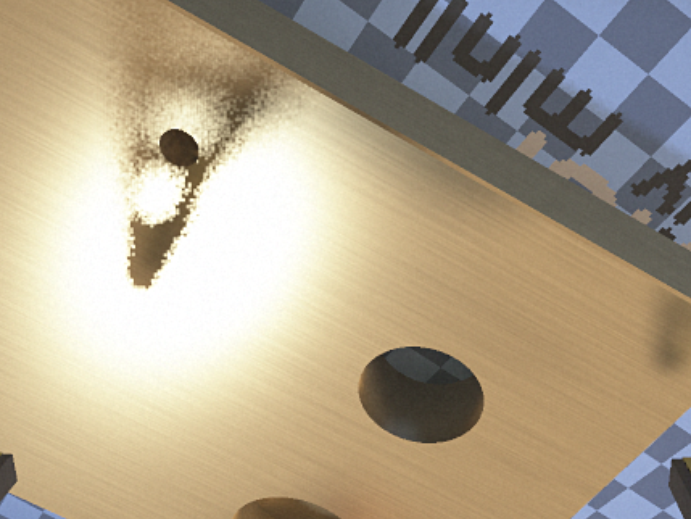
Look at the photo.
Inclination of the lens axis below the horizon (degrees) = 55
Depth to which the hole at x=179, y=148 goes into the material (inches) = 0.2
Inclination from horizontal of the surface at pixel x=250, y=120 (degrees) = 0
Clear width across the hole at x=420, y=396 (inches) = 0.9
